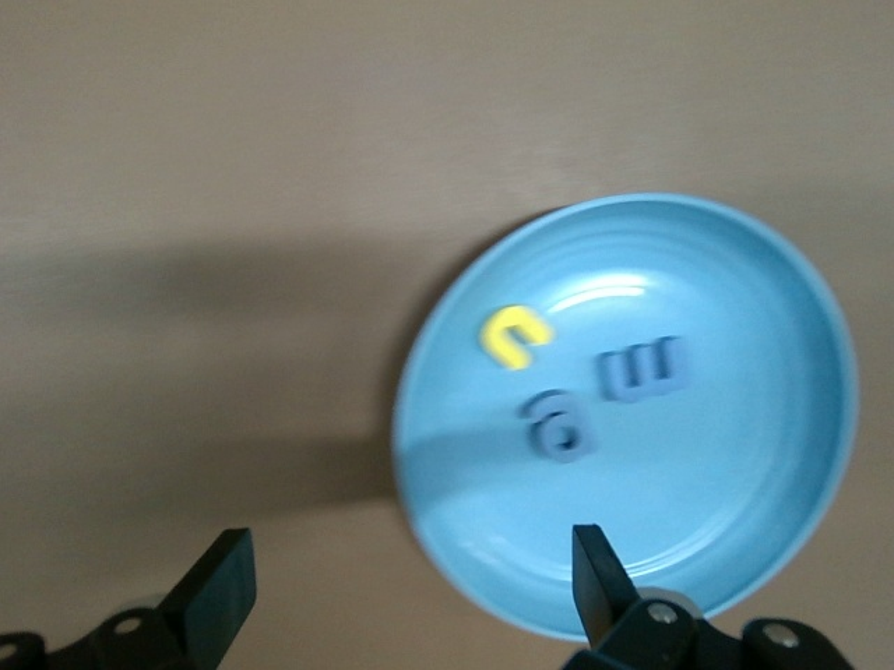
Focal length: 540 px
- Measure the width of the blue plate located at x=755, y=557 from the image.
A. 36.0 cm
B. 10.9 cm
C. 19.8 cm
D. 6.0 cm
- C. 19.8 cm
